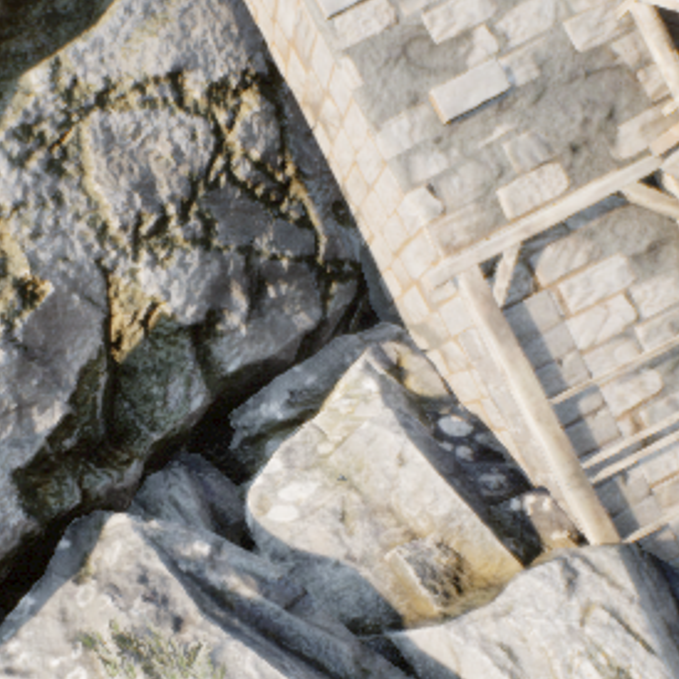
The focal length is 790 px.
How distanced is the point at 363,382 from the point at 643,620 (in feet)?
12.9

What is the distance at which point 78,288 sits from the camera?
8.47m

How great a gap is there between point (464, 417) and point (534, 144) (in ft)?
9.70

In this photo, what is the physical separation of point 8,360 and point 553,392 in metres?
5.54

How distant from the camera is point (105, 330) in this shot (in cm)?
849

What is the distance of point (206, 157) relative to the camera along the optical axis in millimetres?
9726

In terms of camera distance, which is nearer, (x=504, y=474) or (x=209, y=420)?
(x=504, y=474)

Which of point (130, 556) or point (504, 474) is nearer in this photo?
point (130, 556)

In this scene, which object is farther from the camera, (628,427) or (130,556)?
(628,427)

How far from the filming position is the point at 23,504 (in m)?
7.48

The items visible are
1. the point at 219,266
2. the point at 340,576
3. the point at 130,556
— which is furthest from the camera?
the point at 219,266

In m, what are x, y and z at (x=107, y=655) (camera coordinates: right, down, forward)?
(-2.03, 2.77, 6.38)

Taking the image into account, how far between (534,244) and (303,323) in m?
2.63

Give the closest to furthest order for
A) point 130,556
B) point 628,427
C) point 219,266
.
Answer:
point 130,556
point 628,427
point 219,266

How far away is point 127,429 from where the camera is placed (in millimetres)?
8794

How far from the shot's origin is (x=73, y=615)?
712 centimetres

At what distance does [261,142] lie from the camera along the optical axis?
10.0 metres

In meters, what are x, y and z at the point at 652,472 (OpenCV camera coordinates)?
(3.07, 1.42, 8.54)

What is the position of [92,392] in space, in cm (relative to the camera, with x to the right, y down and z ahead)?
(-270, 59, 835)

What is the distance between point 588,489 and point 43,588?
219 inches

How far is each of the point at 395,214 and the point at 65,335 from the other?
3.75 metres

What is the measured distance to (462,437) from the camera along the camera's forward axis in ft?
31.1

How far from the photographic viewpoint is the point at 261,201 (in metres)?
9.89
